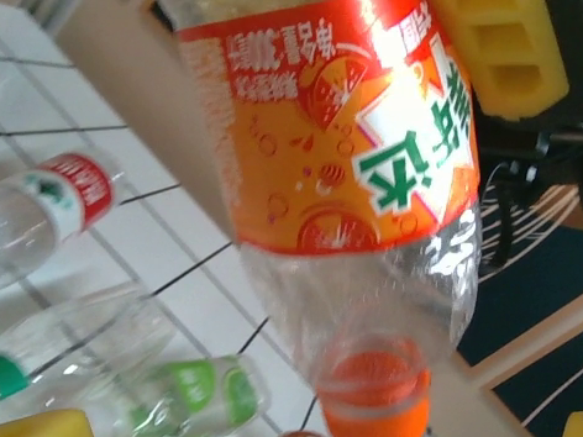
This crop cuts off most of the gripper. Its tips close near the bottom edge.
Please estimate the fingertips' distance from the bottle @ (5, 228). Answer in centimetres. 31.0 cm
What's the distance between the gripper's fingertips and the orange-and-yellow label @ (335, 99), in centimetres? 6.1 cm
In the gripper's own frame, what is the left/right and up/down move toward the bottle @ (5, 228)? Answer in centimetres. 20.9 cm to the left and 5.2 cm down
